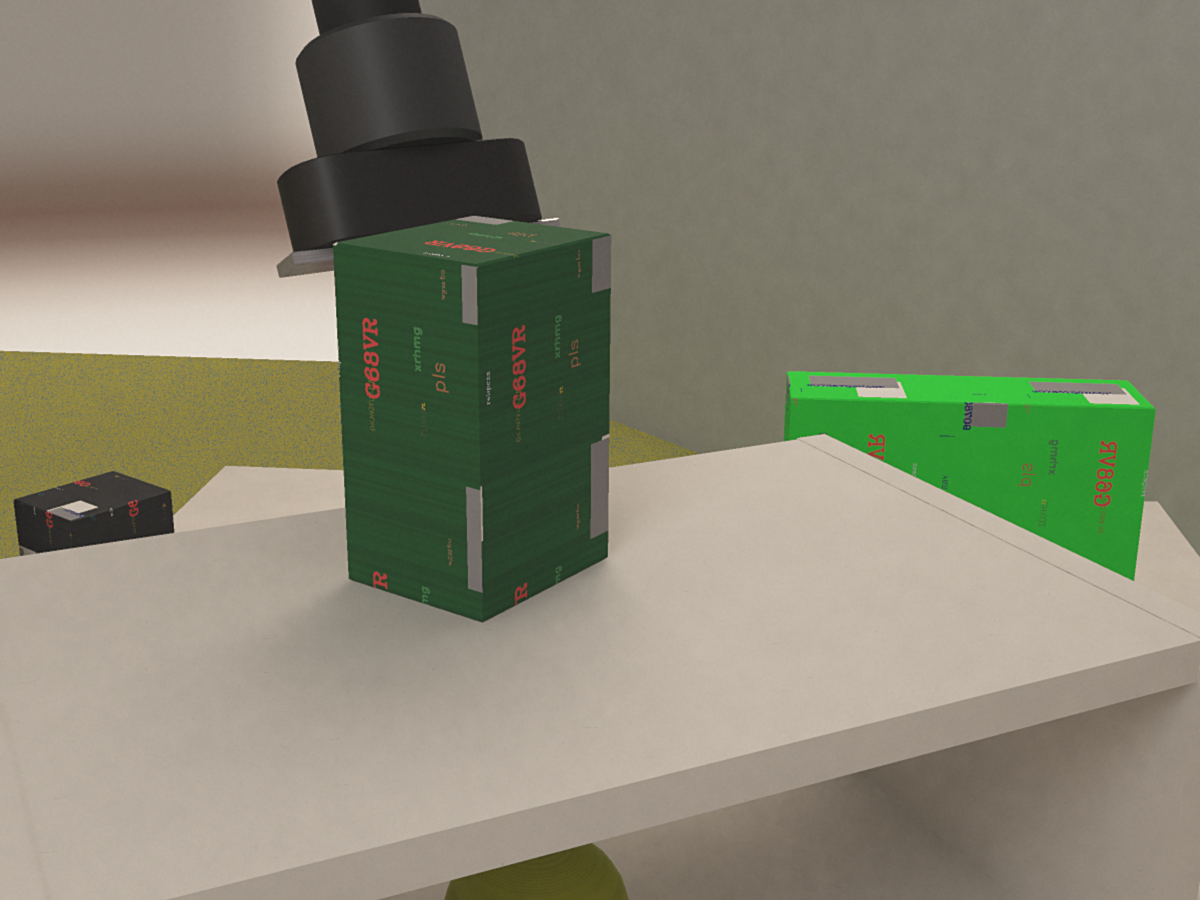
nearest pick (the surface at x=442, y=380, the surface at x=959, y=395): surface at x=442, y=380
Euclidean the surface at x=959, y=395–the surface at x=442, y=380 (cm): 41.0
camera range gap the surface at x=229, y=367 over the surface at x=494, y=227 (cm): 511.6
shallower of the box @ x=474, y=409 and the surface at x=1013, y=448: box @ x=474, y=409
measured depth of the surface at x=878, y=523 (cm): 61.3
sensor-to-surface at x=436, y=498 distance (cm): 51.5
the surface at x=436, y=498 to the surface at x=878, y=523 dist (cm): 19.6
